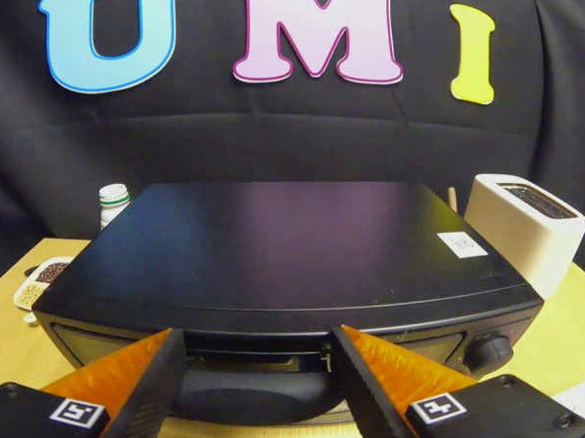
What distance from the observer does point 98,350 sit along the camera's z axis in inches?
6.26

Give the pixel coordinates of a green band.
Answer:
(114, 203)

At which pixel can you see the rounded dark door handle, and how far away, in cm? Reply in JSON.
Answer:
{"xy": [257, 392], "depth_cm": 12.9}

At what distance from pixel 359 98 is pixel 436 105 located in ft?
0.689

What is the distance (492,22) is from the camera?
0.583m

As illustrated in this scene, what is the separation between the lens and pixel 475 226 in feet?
1.646

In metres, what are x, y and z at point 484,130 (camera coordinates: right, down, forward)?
(0.532, -0.266, 0.731)

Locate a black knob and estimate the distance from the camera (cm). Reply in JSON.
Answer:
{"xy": [491, 350], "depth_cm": 16.5}

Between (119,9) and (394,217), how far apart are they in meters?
0.669

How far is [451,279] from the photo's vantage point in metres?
0.189

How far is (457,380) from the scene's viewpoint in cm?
8.9

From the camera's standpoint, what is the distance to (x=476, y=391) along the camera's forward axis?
0.235 ft

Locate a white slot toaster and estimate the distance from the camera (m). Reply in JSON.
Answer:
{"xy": [525, 228], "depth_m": 0.371}

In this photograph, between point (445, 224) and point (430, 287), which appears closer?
point (430, 287)

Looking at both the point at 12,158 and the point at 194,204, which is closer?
the point at 194,204

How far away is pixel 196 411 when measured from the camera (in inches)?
5.12

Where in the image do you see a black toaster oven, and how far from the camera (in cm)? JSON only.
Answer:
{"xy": [272, 251], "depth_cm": 21.8}

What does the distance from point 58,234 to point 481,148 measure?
1139mm

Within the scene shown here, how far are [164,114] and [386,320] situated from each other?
597mm

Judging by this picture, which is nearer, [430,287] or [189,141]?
[430,287]

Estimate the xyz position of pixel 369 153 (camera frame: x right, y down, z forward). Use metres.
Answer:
(0.176, -0.169, 0.698)

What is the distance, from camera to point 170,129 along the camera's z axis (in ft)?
1.936
